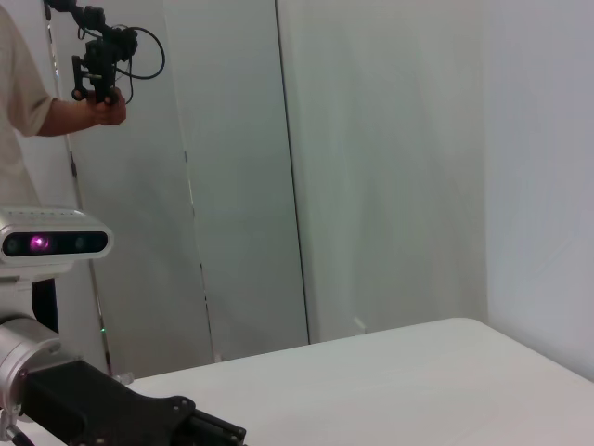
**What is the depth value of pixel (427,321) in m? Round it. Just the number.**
1.2

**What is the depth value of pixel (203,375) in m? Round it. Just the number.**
0.7

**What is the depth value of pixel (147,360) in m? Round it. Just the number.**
1.9

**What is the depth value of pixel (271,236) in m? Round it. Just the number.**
1.9

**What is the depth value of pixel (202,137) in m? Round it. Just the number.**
1.8

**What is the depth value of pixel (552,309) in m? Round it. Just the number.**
0.7

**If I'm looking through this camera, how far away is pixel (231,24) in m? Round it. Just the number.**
1.8

